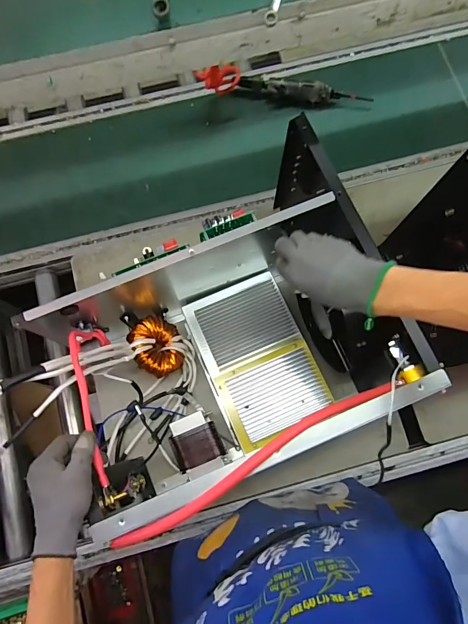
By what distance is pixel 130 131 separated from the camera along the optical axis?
0.95 metres

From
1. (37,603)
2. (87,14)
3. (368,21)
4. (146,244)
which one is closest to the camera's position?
(37,603)

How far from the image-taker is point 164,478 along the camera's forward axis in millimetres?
714

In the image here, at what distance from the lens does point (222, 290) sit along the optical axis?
0.75 metres

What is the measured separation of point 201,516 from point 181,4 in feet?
2.70

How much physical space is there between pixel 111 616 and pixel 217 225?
1074 millimetres

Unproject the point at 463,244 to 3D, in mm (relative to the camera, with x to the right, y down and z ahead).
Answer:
(350, -100, 576)

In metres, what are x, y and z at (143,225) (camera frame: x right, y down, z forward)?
(-0.213, -0.199, 0.881)

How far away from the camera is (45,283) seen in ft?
2.83

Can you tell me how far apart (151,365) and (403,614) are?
0.51m

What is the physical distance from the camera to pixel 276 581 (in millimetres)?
300

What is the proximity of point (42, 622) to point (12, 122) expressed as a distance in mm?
1090

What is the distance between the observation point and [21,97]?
525 mm

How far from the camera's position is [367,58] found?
3.355 feet

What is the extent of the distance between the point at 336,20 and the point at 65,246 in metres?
0.66

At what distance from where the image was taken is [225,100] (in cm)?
96.2

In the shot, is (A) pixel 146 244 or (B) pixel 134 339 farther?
(A) pixel 146 244

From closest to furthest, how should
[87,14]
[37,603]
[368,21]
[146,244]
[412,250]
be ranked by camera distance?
[37,603]
[87,14]
[368,21]
[412,250]
[146,244]

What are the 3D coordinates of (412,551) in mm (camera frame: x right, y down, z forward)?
(148, 198, 290)

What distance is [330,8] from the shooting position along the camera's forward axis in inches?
21.11

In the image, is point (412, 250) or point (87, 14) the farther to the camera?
point (412, 250)

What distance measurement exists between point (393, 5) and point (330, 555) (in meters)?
0.70

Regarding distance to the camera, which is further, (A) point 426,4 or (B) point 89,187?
(B) point 89,187
